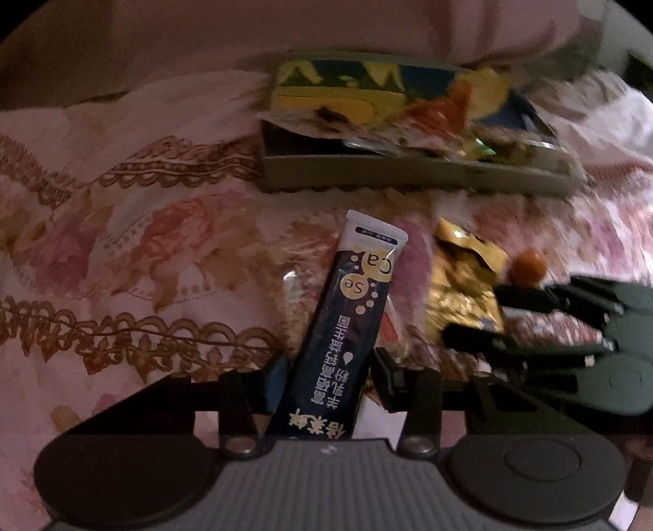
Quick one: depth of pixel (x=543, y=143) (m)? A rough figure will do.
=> Around 0.24 metres.
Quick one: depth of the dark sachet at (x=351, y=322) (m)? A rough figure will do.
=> Around 0.15 metres.
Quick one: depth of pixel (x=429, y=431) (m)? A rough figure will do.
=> Around 0.06 metres.
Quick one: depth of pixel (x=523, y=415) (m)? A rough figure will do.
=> Around 0.06 metres.
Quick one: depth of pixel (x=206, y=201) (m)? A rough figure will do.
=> Around 0.24 metres.
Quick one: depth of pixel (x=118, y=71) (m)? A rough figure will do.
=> Around 0.36 metres.
